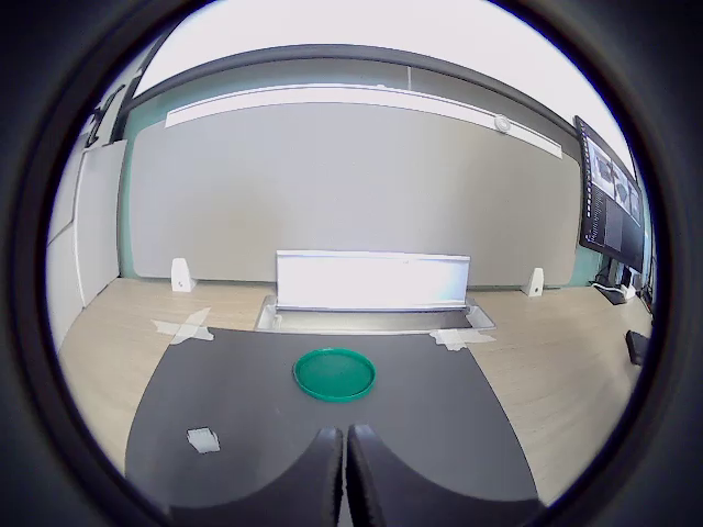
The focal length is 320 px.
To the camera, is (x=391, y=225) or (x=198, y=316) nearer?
(x=198, y=316)

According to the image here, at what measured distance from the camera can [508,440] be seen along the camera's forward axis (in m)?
0.210

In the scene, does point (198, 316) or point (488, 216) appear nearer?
point (198, 316)

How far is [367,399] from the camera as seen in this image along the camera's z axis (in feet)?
0.937

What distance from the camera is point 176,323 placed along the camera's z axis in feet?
1.227

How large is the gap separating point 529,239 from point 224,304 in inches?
21.88

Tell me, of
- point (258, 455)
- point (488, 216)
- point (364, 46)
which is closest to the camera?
point (258, 455)

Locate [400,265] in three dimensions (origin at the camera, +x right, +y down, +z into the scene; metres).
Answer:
(0.071, -0.011, 0.487)

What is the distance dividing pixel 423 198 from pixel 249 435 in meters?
0.408

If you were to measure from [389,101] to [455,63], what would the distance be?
6.71 inches

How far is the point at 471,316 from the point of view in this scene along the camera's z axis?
46.4 centimetres

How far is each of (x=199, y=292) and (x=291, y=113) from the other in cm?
33.4

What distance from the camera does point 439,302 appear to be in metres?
0.507

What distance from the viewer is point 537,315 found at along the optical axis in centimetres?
45.9

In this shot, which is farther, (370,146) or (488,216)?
(488,216)

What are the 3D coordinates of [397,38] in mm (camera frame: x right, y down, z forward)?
(73, -403, 351)

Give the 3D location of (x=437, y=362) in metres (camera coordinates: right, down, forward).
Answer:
(0.098, 0.107, 0.345)

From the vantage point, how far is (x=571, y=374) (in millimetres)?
285

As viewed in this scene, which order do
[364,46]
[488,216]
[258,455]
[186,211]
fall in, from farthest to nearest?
[488,216] > [186,211] > [364,46] > [258,455]

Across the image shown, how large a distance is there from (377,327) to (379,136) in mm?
284

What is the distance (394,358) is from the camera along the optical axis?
353 mm

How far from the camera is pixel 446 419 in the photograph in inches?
10.00

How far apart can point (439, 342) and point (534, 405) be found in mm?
177
